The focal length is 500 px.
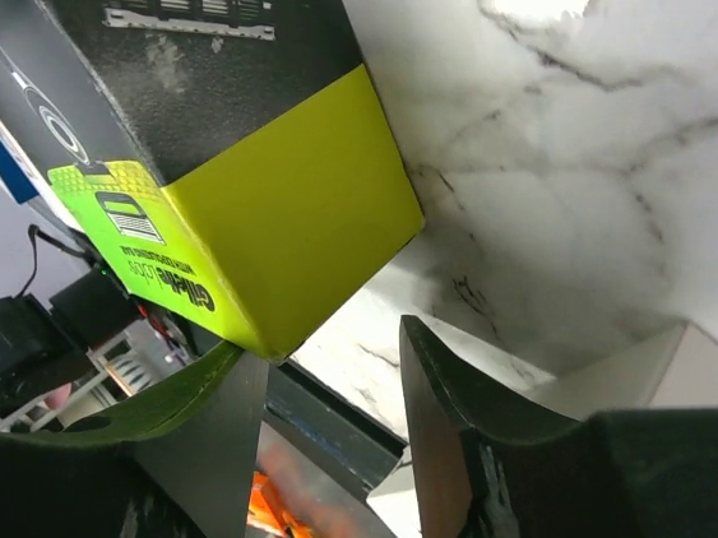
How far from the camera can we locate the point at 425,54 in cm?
9.8

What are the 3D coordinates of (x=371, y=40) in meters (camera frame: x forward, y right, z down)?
(0.105, 0.003, -0.048)

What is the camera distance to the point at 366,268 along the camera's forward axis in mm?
119

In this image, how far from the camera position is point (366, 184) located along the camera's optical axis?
0.115 m

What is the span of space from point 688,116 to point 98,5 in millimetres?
92

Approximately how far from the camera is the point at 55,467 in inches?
1.77

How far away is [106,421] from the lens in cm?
7.5

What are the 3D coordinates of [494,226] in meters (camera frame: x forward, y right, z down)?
(0.114, 0.031, -0.010)

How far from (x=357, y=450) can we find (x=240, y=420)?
0.207 meters

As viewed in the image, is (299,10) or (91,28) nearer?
(91,28)

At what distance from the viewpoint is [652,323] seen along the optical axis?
0.101 meters

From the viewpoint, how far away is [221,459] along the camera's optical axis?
9.4 centimetres

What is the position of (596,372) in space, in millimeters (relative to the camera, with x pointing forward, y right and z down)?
(113, 54, 23)

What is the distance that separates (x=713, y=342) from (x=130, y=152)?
0.372ft

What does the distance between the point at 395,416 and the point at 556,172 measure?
155 mm

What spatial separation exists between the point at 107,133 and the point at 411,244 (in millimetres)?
80

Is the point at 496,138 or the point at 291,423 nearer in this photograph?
the point at 496,138

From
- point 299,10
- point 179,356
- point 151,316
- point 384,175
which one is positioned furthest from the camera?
point 179,356

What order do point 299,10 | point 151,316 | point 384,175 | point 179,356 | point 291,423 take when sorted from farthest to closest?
point 179,356, point 151,316, point 291,423, point 384,175, point 299,10

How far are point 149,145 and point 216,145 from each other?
12 mm

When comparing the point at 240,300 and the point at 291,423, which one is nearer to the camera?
the point at 240,300

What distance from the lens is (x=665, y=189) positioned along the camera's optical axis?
3.27 inches

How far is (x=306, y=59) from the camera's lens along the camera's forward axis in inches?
3.95
